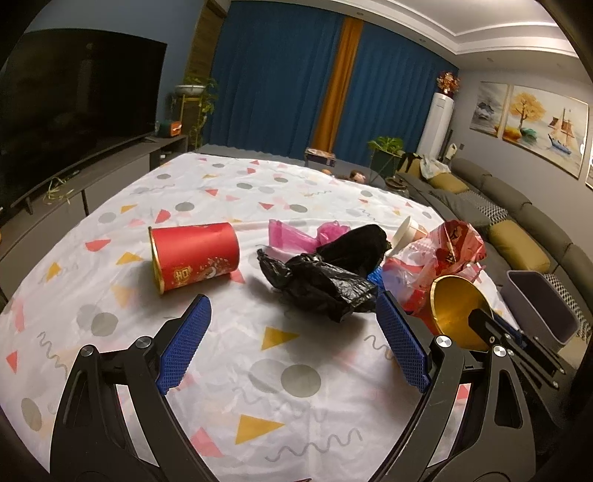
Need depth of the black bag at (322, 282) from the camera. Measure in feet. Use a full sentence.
The picture puts the black bag at (322, 282) at a depth of 0.6 feet.
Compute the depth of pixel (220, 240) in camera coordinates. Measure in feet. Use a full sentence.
The scene depth at pixel (220, 240) is 0.7 feet.
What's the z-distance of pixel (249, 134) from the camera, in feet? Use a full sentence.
The estimated depth of pixel (249, 134) from the camera is 9.8 feet.
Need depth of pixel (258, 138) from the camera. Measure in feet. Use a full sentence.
Pixel (258, 138) sits 9.9 feet from the camera.
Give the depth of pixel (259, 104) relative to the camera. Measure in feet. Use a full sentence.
In camera coordinates, pixel (259, 104) has a depth of 9.0 feet.
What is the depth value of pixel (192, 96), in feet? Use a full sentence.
Pixel (192, 96) is at a depth of 5.7 feet.
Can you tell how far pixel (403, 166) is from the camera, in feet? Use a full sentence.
From the viewpoint of this photo, pixel (403, 166) is 8.1 feet away.
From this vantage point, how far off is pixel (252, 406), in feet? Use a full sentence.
In this image, the depth of pixel (252, 406) is roughly 0.4 feet.
